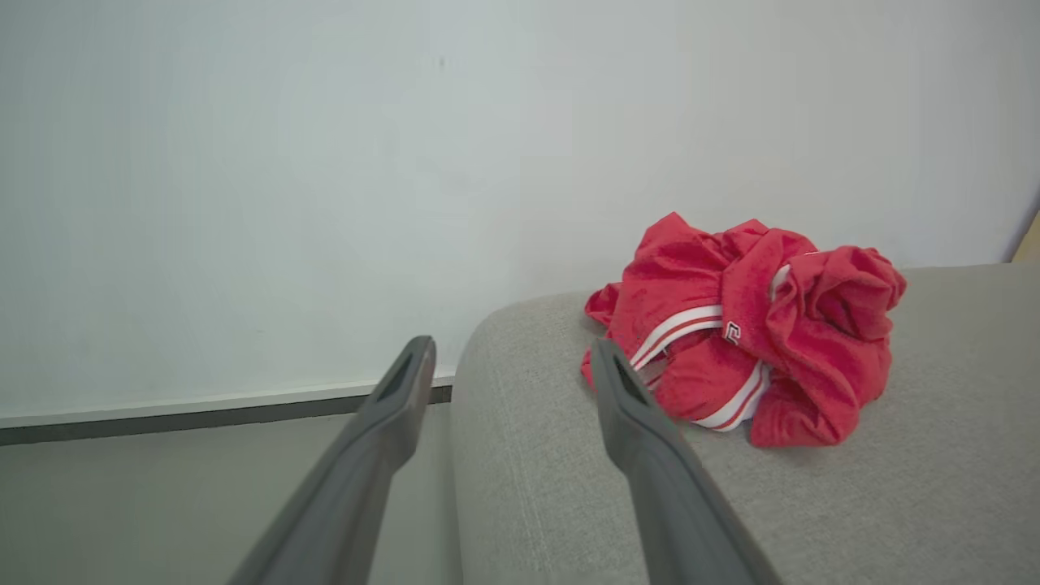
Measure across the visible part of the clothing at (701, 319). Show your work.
Physical span ≈ 23.9 cm
Endpoints: (593, 293), (889, 365)
Span in pixels = √((889 - 593)² + (365 - 293)²) = 305 px
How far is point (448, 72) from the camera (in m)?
0.544
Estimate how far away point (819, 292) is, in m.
0.230
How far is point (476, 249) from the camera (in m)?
0.676
